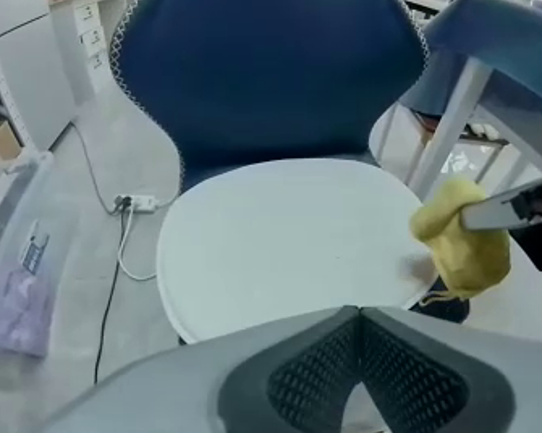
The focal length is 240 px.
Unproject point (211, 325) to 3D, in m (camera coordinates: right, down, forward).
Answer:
(-0.074, 0.126, 0.290)

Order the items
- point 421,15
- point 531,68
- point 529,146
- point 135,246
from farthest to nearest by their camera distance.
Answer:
point 421,15 → point 135,246 → point 529,146 → point 531,68

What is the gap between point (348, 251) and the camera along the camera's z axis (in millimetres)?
339

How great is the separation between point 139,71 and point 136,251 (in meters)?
0.733

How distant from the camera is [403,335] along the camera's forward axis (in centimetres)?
7.4

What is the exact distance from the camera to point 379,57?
32.1cm

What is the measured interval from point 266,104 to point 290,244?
226mm

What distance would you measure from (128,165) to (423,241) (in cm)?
131.6

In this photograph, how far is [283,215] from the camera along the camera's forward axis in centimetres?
38.1

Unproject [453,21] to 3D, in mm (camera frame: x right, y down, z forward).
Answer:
(310, -367, 279)

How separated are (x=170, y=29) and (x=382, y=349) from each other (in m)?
0.396

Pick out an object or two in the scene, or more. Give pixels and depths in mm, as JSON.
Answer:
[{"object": "cloth", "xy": [468, 241], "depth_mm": 190}, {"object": "seat", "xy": [277, 241], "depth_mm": 356}]

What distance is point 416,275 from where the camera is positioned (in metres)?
0.297

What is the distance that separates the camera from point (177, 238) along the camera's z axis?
358 millimetres

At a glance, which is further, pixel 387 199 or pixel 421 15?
pixel 421 15

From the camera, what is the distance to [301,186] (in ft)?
1.353

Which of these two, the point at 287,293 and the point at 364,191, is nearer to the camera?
the point at 287,293

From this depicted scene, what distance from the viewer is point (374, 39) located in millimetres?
307
